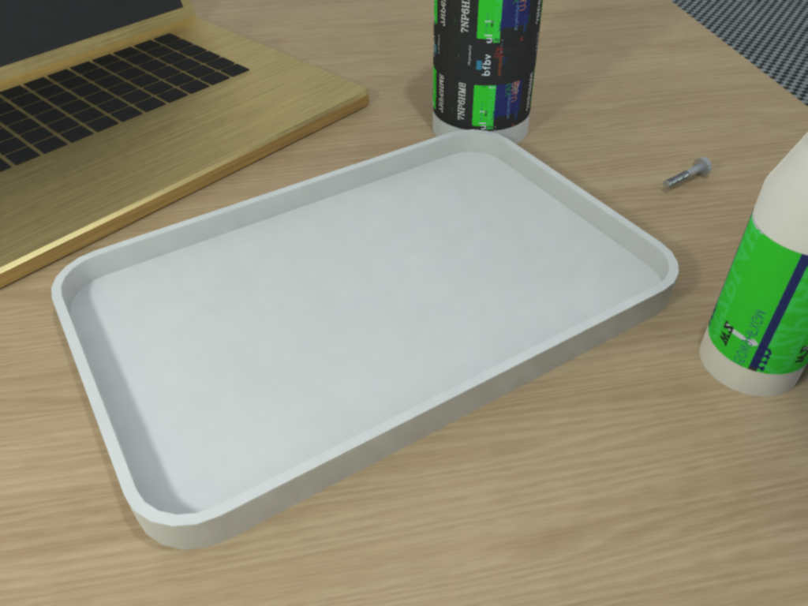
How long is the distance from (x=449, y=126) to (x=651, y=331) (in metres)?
0.206

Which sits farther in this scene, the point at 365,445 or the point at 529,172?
the point at 529,172

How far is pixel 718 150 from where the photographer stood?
46.8 cm

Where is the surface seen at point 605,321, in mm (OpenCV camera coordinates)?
(95, 9, 327)

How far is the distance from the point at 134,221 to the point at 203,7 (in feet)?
1.176

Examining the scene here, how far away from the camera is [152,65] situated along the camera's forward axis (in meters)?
0.553

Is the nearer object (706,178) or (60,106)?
(706,178)

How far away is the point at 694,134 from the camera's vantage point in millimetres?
484

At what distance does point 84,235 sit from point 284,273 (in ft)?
0.396

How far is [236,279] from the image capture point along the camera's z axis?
373 millimetres

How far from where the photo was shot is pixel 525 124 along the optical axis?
47.7 centimetres

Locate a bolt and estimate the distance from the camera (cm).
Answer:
[697, 169], 43.7 cm

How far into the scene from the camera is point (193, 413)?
30.7 cm

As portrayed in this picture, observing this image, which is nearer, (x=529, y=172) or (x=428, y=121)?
(x=529, y=172)

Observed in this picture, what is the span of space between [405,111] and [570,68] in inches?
5.96

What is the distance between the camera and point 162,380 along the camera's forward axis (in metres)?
0.321

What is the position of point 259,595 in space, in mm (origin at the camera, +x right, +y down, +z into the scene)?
(-52, 105, 249)

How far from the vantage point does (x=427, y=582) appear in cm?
25.2
